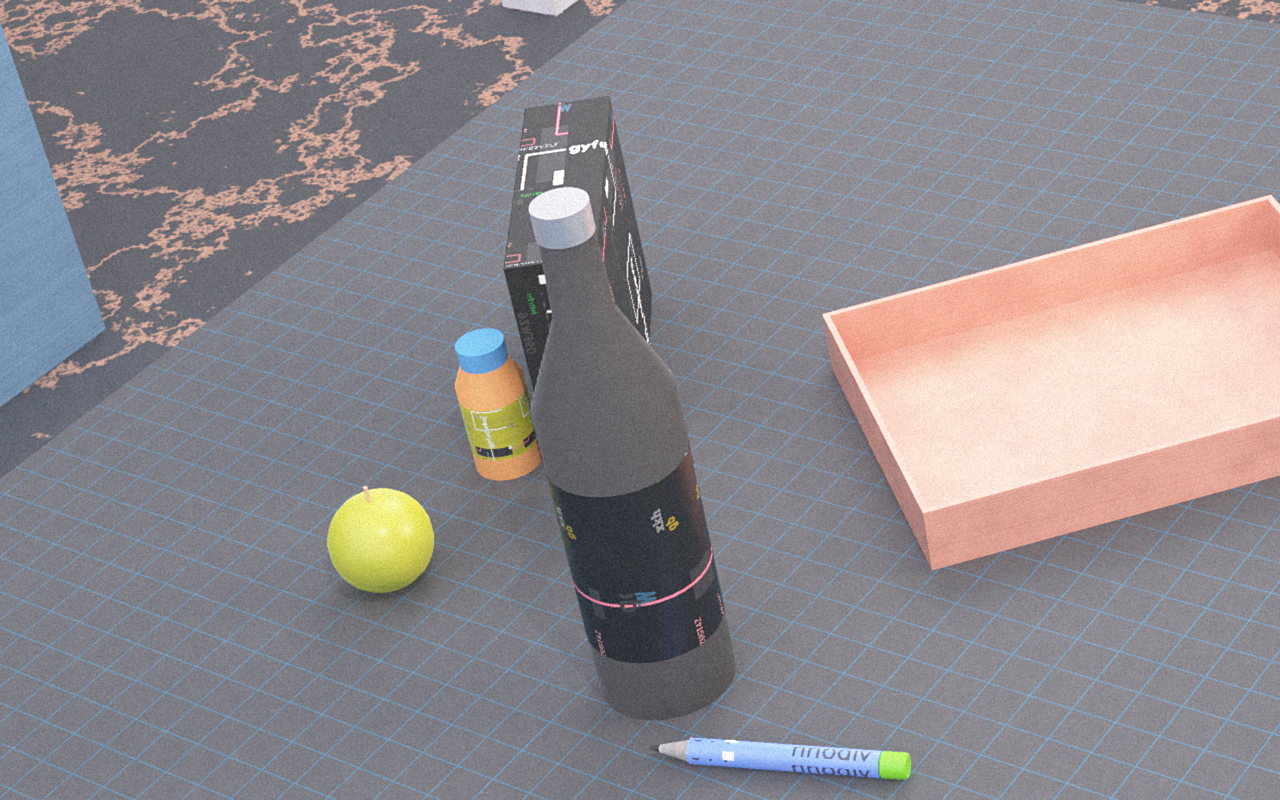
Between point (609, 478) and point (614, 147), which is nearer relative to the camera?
point (609, 478)

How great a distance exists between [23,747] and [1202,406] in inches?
27.87

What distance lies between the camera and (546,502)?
1.681m

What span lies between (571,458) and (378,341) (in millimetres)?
493

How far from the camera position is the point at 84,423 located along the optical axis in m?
1.855

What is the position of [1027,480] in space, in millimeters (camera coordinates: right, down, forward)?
(223, 46, 1605)

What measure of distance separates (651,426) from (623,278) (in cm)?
33.2

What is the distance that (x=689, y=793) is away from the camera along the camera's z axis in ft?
4.728

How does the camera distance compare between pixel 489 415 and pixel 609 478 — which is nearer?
pixel 609 478

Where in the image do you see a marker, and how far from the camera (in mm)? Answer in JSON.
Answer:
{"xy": [790, 758], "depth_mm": 1432}

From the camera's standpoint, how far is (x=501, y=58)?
4.041 m

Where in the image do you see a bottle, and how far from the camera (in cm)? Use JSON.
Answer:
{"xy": [624, 486], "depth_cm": 140.9}

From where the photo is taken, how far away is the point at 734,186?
195.7 centimetres

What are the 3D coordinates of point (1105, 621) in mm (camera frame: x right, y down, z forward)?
(250, 119, 1493)

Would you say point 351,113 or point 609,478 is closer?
point 609,478

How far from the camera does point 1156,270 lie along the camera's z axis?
5.741ft

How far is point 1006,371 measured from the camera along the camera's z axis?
170.0 cm

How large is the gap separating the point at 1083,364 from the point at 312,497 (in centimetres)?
48.2

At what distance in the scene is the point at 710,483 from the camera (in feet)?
5.465
